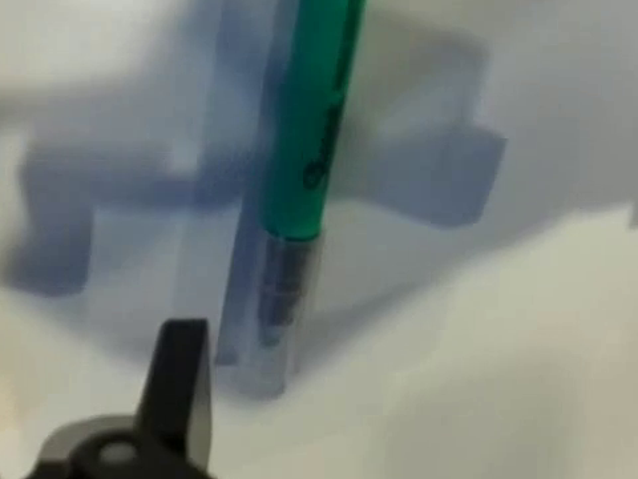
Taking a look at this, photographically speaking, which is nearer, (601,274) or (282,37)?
(282,37)

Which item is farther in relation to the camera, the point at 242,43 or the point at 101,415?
the point at 101,415

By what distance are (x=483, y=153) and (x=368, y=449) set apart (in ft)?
0.275

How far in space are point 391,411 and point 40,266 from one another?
93 millimetres

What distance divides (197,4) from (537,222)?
0.089 metres

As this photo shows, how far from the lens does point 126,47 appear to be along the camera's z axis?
0.158 meters

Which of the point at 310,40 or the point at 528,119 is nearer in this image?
the point at 310,40

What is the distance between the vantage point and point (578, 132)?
0.195 meters

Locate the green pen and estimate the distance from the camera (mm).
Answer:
(335, 21), 152 mm

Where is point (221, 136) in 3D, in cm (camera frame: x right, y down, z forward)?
(-1.7, -1.8, 17.3)

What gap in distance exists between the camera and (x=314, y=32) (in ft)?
0.506

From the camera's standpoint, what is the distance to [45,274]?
180mm

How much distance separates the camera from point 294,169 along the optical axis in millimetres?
167

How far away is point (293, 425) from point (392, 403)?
0.024 meters

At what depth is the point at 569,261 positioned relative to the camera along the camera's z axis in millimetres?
217

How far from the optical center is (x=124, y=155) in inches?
6.67

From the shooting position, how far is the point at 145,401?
0.127 metres

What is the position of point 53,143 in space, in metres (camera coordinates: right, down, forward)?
(-0.045, -0.016, 0.164)
